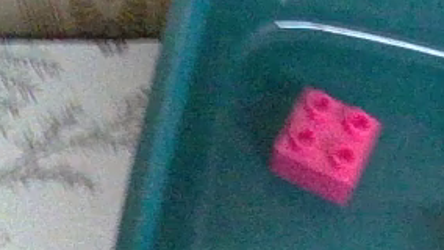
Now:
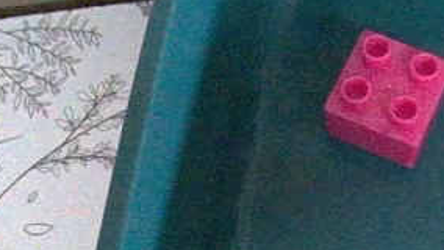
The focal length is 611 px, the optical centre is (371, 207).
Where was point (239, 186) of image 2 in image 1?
[196, 209]
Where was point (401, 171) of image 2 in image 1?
[335, 204]
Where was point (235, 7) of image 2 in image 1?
[205, 57]
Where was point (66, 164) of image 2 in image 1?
[25, 183]
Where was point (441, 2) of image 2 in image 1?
[364, 72]
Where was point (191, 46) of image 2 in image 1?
[183, 85]
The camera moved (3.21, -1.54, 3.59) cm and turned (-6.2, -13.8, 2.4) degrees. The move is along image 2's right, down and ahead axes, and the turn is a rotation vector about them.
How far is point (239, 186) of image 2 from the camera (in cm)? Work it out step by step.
In image 1: (196, 209)
Lens distortion: small
Without the rotation = (196, 209) rotated by (6.2, 13.8, -2.4) degrees = (346, 148)
Parallax in x = 346 − 239 = 107 px
Pixels from centre = 346 − 371 = -25 px
Depth = (focal length × move right − pixels from centre × move ahead) / parallax = (611 × 3.21 − (-25) × 3.59) / 107 = (1961.31 − (-89.75)) / 107 = 2051.06 / 107 = 19.2 cm
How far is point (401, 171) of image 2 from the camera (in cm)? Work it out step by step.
In image 1: (335, 204)
Lens distortion: small
Without the rotation = (335, 204) rotated by (6.2, 13.8, -2.4) degrees = (482, 135)
Parallax in x = 482 − 401 = 81 px
Pixels from centre = 482 − 371 = 111 px
Depth = (focal length × move right − pixels from centre × move ahead) / parallax = (611 × 3.21 − 111 × 3.59) / 81 = (1961.31 − 398.49) / 81 = 1562.82 / 81 = 19.3 cm
